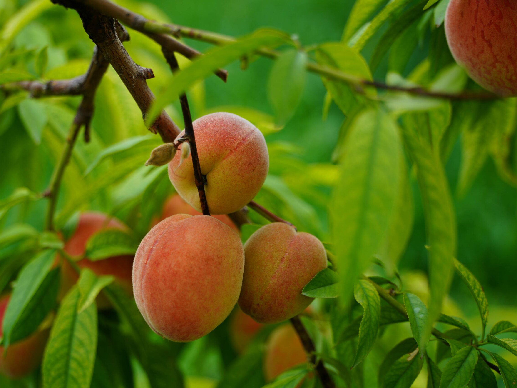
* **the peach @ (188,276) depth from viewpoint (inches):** 18
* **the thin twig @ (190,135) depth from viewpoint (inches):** 18
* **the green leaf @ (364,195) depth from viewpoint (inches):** 14
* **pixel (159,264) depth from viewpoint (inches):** 18
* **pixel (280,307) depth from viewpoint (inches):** 19
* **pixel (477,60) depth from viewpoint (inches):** 21
